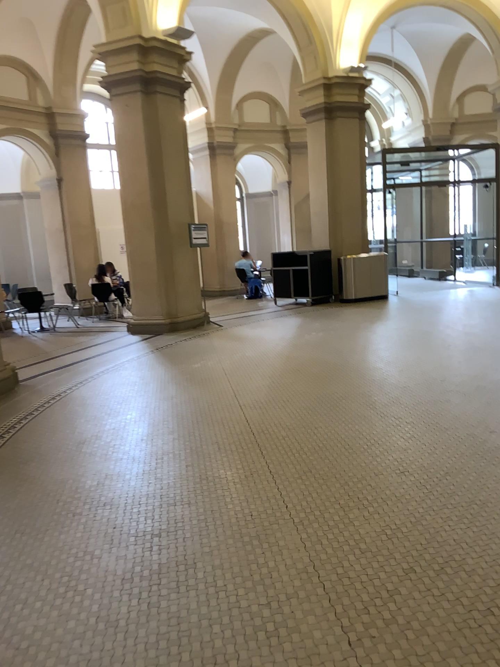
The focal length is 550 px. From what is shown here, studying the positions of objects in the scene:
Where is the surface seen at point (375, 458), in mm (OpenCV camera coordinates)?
(779, 798, 3484)

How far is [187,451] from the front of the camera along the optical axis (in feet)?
12.6

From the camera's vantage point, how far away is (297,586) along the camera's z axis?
2262 mm

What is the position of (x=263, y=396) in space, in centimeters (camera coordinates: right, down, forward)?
(11, 58, 498)

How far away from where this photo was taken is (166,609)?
7.15 feet

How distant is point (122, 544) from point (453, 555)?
5.00ft

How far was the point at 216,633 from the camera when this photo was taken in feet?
6.66

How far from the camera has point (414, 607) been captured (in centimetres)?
209

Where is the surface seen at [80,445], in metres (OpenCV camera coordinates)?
(-1.26, 0.84, 4.10)

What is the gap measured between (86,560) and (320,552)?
3.55 feet

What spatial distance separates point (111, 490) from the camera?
331 cm

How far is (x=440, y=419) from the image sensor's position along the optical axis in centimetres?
413

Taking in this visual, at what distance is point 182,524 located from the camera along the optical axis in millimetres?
2840

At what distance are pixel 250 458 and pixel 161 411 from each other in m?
1.36

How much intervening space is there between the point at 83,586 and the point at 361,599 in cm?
117

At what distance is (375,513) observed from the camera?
2805mm
